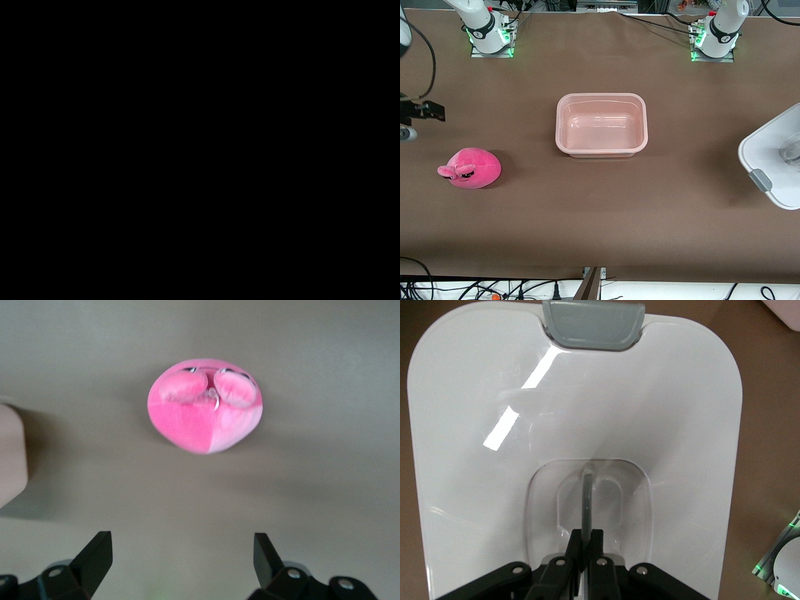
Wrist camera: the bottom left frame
Forward gap along the gripper's axis between gripper tips and the toy located at 205,415 (millimeters)? Roughly is fine.
Estimated 171 millimetres.
Is the tub located at 9,457 on the left or right of the gripper as seen in the photo?
Left, as far as I can tell.
How far do I need to slide sideways to line up with the toy located at 205,415 (millimeters)? Roughly is fine.
Looks like 18 millimetres to the right.
remaining gripper advance to the tub located at 9,457 (millimeters)? Roughly is fine.
I'd say 269 millimetres.
